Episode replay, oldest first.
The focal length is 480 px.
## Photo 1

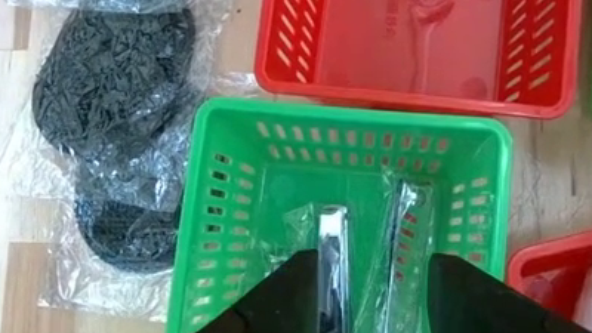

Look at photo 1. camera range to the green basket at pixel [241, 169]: 20.8 centimetres.
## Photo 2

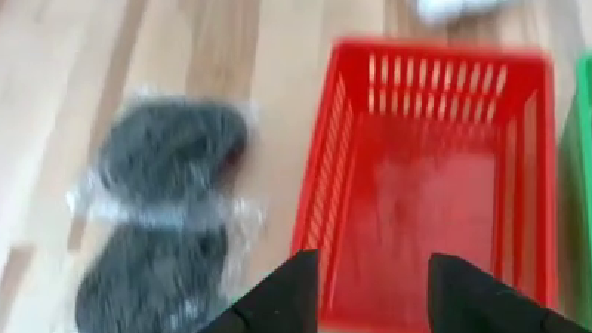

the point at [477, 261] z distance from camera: 25.2 centimetres.
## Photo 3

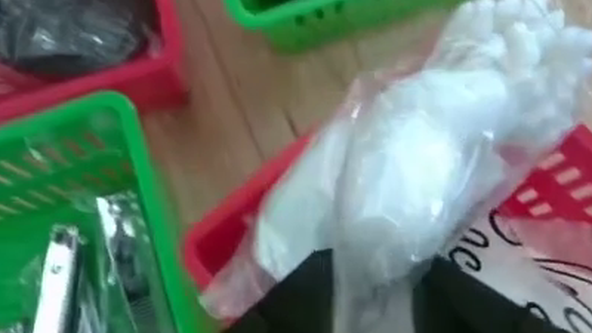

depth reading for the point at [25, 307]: 19.3 centimetres.
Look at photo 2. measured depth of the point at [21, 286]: 28.9 centimetres.
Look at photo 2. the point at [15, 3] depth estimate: 39.5 centimetres.
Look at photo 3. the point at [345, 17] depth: 17.8 centimetres.
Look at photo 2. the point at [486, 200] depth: 26.7 centimetres.
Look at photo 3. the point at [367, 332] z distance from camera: 10.1 centimetres.
